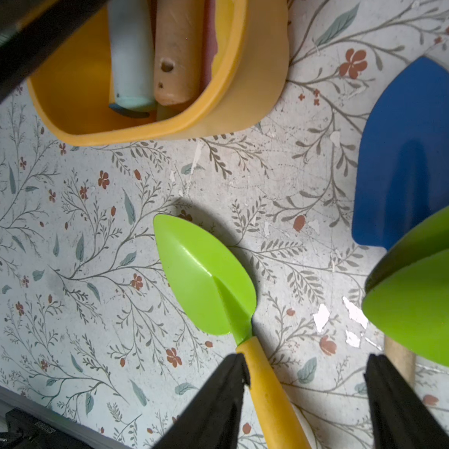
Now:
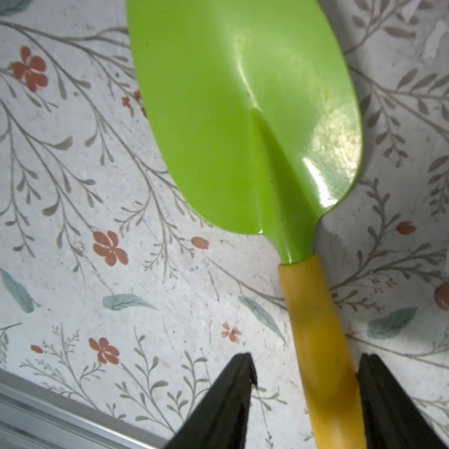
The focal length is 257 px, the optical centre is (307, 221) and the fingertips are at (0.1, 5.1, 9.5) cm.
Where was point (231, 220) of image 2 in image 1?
[214, 329]
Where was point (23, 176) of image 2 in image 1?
[137, 329]
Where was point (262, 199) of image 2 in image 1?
[223, 315]
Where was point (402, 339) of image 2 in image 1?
[318, 380]
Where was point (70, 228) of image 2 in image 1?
[157, 350]
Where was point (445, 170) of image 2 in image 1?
[294, 279]
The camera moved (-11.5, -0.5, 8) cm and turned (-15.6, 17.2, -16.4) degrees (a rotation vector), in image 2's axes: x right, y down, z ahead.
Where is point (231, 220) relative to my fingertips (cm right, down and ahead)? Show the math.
In image 1: (214, 329)
Lens distortion: small
Corrected for the turn = (214, 329) rotated by (15.6, -17.2, 16.4) degrees = (102, 221)
Parallax in x = 102 - 231 = -129 px
Pixels from centre = 102 - 307 = -205 px
Depth = (focal length * move right - pixels from centre * move ahead) / parallax = (257 * (-11.5) - (-205) * 8) / (-129) = (-2955.5 - (-1640)) / (-129) = -1315.5 / (-129) = 10.2 cm
Right of the camera = (x - centre x) * depth / focal length = (231 - 307) * 10.2 / 257 = -3.0 cm
Down from the camera = (y - centre y) * depth / focal length = (220 - 221) * 10.2 / 257 = 0.0 cm
From the fingertips = (right, down, depth) - fingertips = (-3.0, 0.0, 10.2) - (0.1, 5.1, 9.5) = (-3.1, -5.1, 0.7) cm
If I closed now, would that point be between the fingertips? no
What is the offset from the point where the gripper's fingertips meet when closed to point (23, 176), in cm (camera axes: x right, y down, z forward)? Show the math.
In image 1: (137, 329)
Lens distortion: small
Corrected for the turn = (137, 329) rotated by (15.6, -17.2, 16.4) degrees = (-12, 198)
Parallax in x = -12 - 23 = -35 px
Pixels from centre = -12 - 307 = -319 px
Depth = (focal length * move right - pixels from centre * move ahead) / parallax = (257 * (-11.5) - (-319) * 8) / (-35) = (-2955.5 - (-2552)) / (-35) = -403.5 / (-35) = 11.5 cm
Right of the camera ≈ -12.8 cm
Down from the camera ≈ -1.9 cm
From the fingertips = (right, down, depth) - fingertips = (-12.8, -1.9, 11.5) - (0.1, 5.1, 9.5) = (-12.9, -7.0, 2.0) cm
If I closed now, would that point be between the fingertips? no
